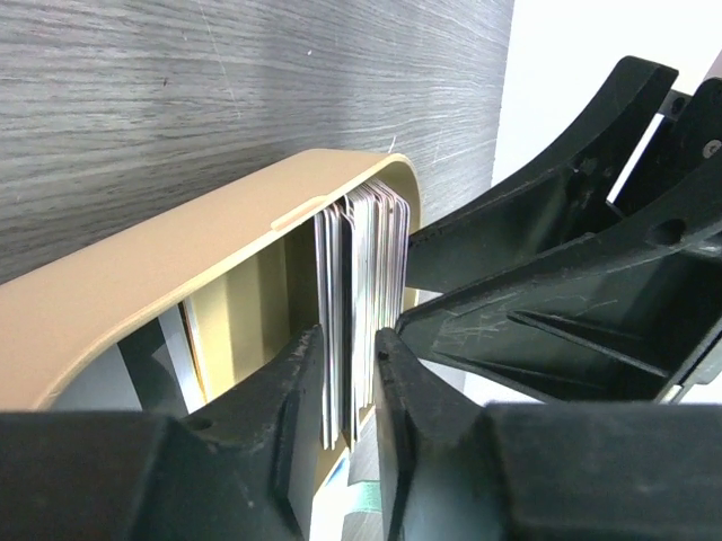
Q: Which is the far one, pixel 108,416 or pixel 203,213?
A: Pixel 203,213
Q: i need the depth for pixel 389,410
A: 8.3 centimeters
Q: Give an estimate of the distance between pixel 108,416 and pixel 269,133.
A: 15.5 centimeters
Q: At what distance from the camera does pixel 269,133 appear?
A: 17.5 centimeters
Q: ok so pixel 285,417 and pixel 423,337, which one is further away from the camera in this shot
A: Pixel 423,337
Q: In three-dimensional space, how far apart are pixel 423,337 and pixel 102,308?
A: 9.1 centimeters
